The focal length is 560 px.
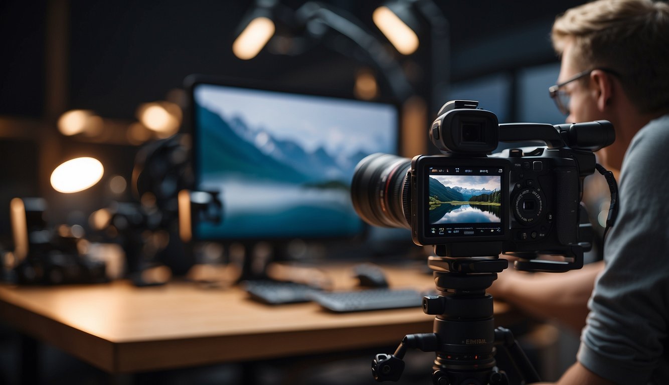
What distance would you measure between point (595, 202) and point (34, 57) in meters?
3.89

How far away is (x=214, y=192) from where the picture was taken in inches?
53.4

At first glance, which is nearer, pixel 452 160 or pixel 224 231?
pixel 452 160

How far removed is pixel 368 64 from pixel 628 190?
5.69 ft

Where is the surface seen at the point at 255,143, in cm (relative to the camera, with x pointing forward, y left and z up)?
(146, 21, 13)

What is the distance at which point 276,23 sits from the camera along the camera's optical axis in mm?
1969

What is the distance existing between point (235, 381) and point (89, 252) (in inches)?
41.6

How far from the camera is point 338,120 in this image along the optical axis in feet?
5.21

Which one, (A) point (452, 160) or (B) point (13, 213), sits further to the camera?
(B) point (13, 213)

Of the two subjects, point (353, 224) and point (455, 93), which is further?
point (455, 93)

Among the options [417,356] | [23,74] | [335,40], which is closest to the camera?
[335,40]

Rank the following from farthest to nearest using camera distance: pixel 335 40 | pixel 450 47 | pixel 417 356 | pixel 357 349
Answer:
pixel 450 47, pixel 417 356, pixel 335 40, pixel 357 349

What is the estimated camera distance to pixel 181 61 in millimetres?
5328

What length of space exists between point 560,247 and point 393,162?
10.0 inches

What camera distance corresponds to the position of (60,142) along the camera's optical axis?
4.16 metres

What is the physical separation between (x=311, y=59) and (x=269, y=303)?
5.60 meters

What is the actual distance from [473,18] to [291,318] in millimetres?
4615

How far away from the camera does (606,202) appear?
7.25 feet

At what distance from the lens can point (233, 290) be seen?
4.66 feet

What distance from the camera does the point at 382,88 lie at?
8.00 ft

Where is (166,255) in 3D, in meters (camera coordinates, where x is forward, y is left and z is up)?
(1.64, 0.49, -0.19)

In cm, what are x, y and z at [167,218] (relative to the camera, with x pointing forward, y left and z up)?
(158, 47, -7)

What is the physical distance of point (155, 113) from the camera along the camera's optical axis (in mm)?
3818
